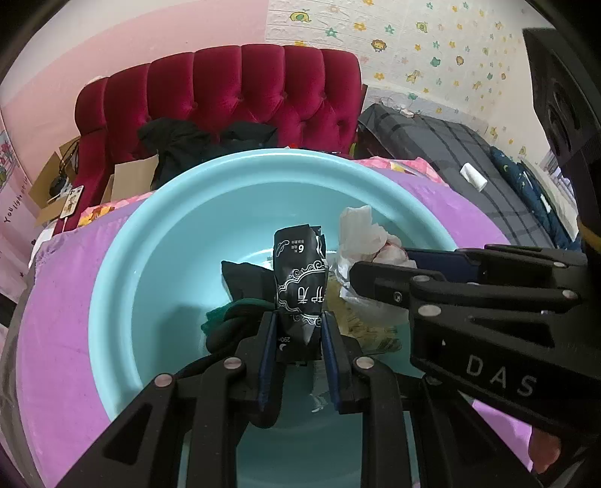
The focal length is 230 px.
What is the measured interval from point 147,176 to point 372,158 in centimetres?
71.7

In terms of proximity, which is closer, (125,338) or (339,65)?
(125,338)

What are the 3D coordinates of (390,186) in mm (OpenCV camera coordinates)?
(83, -65, 184)

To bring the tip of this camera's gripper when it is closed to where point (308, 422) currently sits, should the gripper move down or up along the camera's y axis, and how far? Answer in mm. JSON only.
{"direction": "down", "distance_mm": 100}

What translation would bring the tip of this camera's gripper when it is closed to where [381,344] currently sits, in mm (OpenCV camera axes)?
(66, 31, 33)

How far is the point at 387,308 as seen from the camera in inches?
4.48

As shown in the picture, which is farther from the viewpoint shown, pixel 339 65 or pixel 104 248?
pixel 339 65

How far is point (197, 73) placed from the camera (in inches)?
22.80

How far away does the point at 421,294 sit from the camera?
72 mm

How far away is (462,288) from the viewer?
0.206ft

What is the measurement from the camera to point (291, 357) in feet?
0.379

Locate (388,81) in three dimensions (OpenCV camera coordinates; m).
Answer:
(0.513, -0.991, 0.920)

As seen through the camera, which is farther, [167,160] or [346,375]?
[167,160]

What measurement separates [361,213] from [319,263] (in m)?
0.039

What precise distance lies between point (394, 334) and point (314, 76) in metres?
0.976

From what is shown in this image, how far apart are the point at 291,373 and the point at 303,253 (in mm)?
117

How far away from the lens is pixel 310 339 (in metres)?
0.115

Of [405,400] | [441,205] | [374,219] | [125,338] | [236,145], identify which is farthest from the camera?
[236,145]

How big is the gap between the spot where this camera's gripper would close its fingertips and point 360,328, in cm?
5.7

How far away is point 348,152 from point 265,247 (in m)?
1.024

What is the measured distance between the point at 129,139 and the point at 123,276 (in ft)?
2.837

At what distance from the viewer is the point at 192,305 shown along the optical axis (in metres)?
0.185

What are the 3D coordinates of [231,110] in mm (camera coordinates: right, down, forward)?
(-246, -571, 724)

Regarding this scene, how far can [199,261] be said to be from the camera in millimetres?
190

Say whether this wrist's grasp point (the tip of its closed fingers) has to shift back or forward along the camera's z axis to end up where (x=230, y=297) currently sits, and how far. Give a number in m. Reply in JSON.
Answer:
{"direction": "forward", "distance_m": 0.076}

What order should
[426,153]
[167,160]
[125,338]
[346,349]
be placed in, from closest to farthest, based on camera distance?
[346,349]
[125,338]
[167,160]
[426,153]

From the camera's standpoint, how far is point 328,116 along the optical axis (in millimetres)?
864
